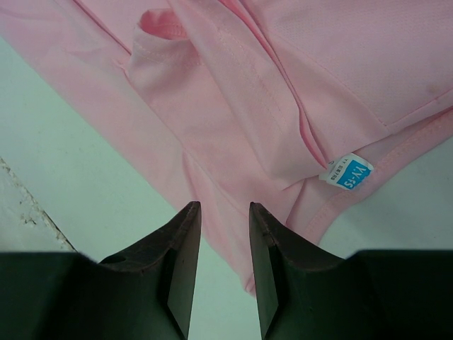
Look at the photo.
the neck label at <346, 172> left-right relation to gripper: right
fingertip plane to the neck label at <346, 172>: 3.5 centimetres
